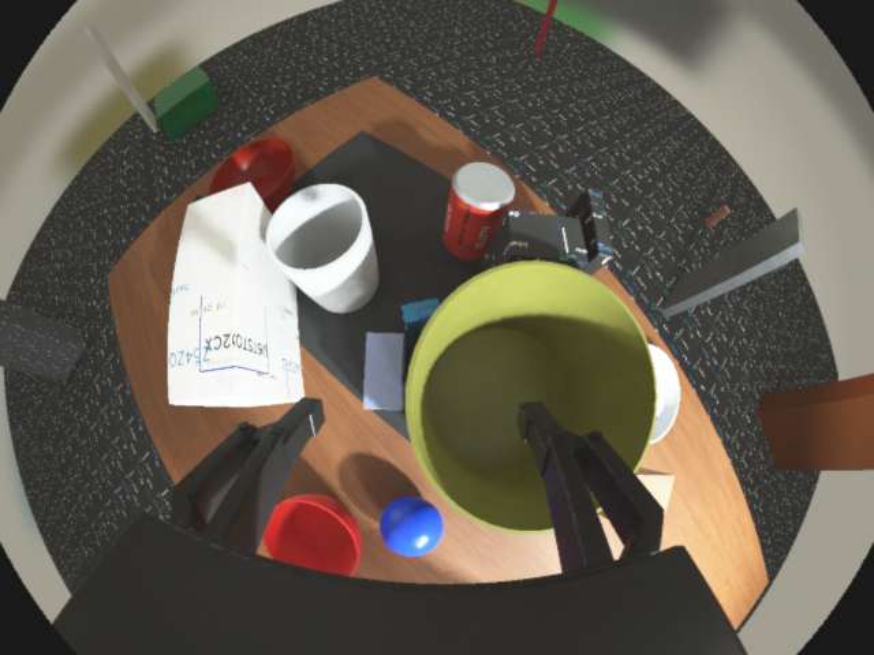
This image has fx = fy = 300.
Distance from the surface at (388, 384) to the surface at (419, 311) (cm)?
8 cm

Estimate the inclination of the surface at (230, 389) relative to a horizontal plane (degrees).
2 deg

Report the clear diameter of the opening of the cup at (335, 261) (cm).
9 cm

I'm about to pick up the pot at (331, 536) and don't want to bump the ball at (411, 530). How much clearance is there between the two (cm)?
2 cm

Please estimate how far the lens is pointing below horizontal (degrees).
76 deg

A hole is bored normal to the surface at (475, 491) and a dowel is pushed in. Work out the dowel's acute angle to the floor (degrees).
6 deg

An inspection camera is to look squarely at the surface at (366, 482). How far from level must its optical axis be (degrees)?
90 deg

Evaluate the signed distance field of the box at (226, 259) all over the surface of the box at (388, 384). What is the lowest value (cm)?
8 cm

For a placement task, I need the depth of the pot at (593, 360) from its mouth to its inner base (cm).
15 cm

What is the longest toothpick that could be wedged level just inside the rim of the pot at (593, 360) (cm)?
21 cm

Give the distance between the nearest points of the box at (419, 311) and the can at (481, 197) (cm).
8 cm

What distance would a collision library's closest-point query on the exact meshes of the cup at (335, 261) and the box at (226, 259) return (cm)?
2 cm

